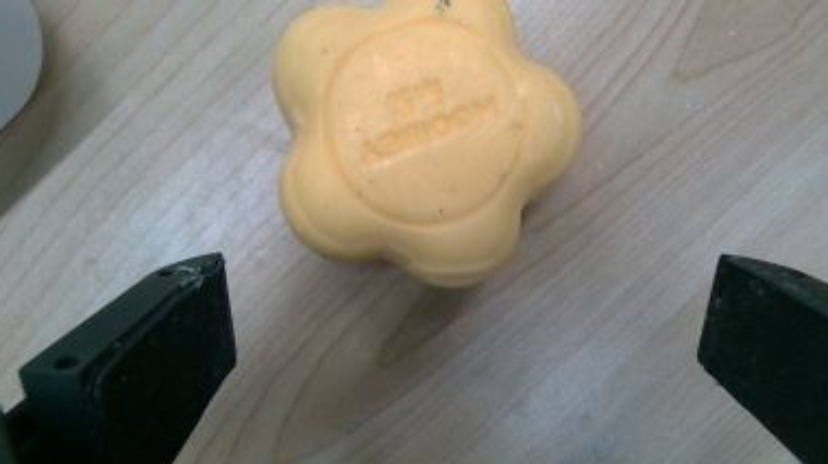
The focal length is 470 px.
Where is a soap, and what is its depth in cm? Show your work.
Position in the image: (436, 125)
Edges: (293, 143), (578, 143)
Size in pixels = 578 - 293 = 285 px
True size ≈ 5.5 cm
Depth = focal length · true size / size in pixels = 470 · 5.5 / 285 = 9.1 cm
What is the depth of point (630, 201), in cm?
12.6
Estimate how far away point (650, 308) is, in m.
0.13
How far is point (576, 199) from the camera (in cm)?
12.5
